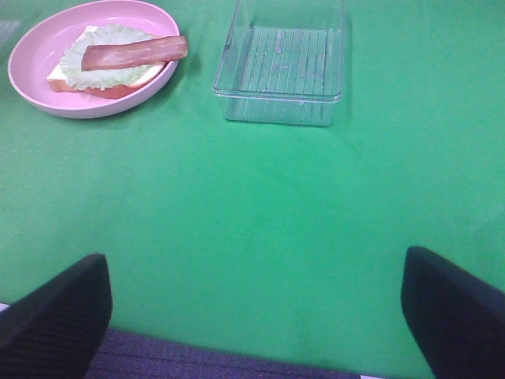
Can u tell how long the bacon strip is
4.6 inches

